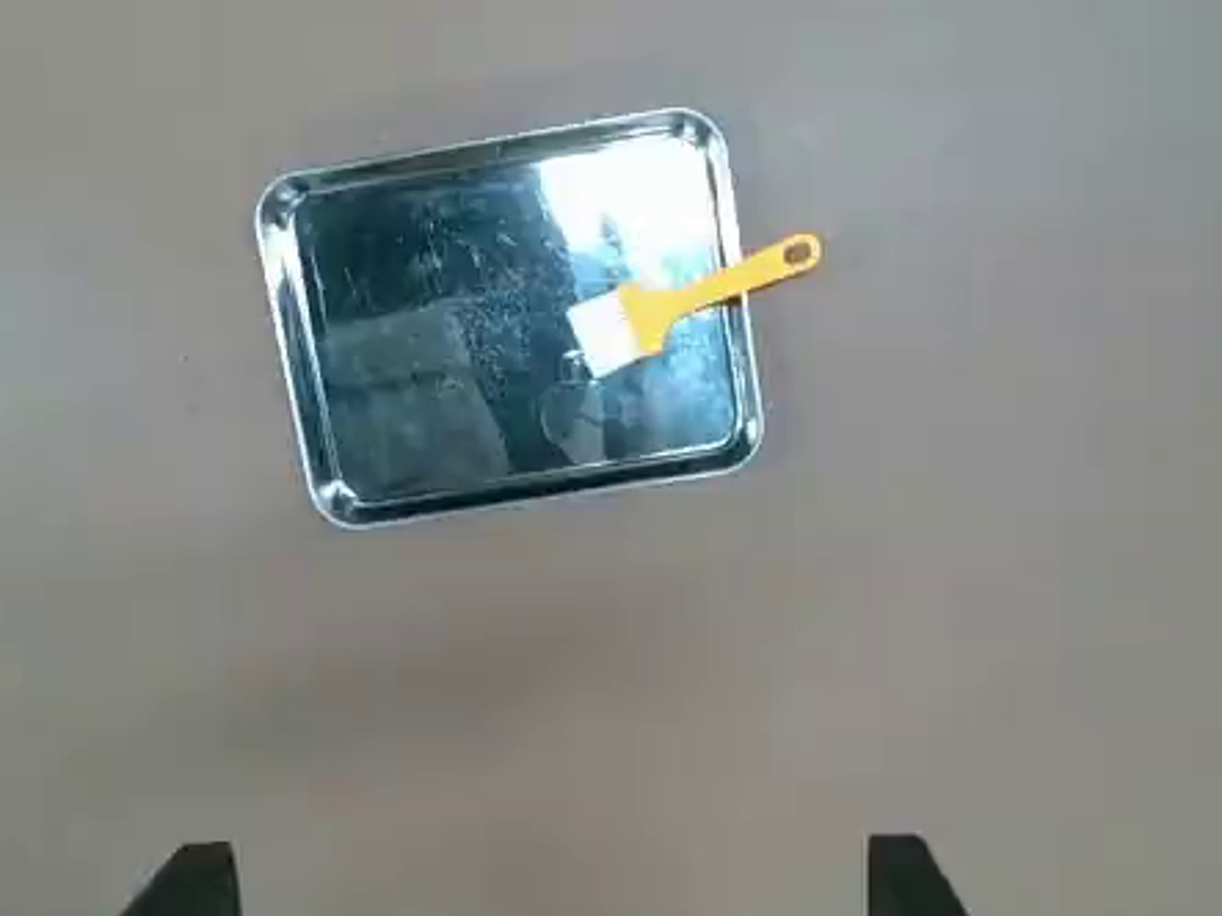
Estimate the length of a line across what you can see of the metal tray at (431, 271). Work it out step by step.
Physical size ≈ 20.5 cm
Edge pixels: (483, 141), (539, 495)
Size in the image = sqrt((539 - 483)^2 + (495 - 141)^2) = 358 px
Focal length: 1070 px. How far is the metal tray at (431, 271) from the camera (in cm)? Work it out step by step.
Depth = focal length * physical size / size in the image = 1070 * 20.5 / 358 = 61.3 cm
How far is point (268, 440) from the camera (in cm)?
63.4
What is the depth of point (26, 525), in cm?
64.6
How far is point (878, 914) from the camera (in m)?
0.13
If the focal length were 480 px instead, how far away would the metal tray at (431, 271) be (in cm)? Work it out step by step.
Depth = focal length * physical size / size in the image = 480 * 20.5 / 358 = 27.5 cm
